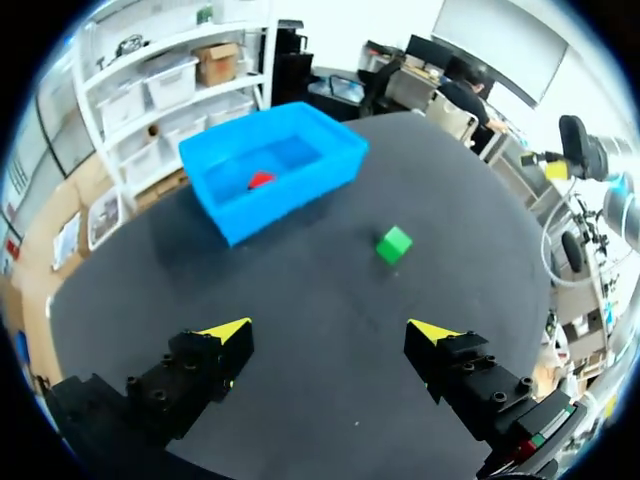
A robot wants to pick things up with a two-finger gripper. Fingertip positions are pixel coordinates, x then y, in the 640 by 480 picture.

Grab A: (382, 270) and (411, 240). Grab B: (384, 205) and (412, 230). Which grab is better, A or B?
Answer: A

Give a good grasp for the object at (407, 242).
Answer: [[376, 235], [405, 261]]

